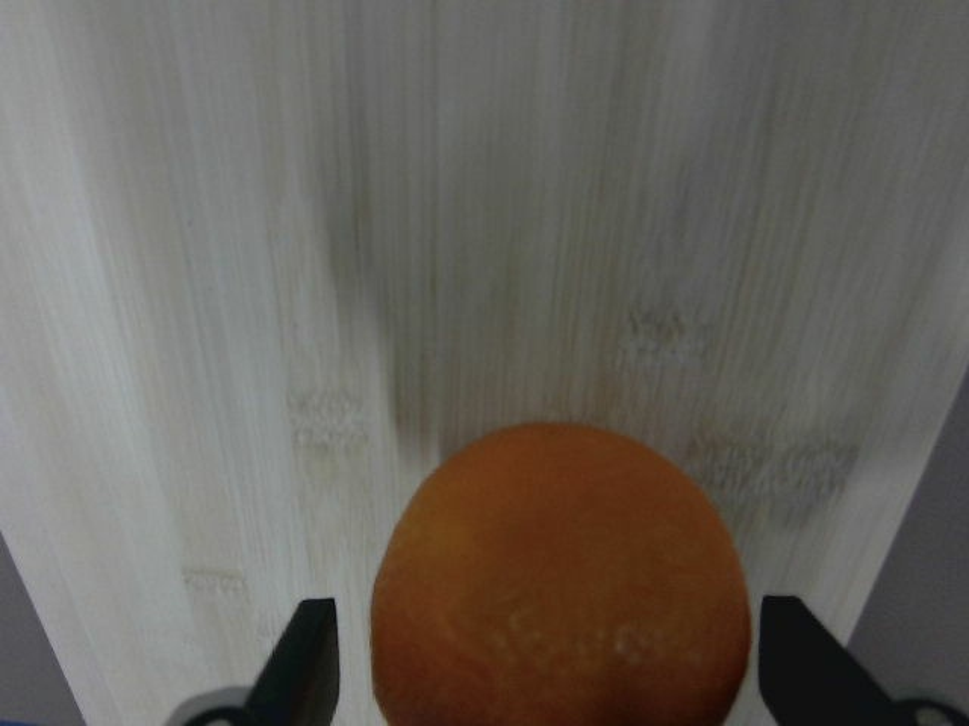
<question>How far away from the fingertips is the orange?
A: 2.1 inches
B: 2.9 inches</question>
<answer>A: 2.1 inches</answer>
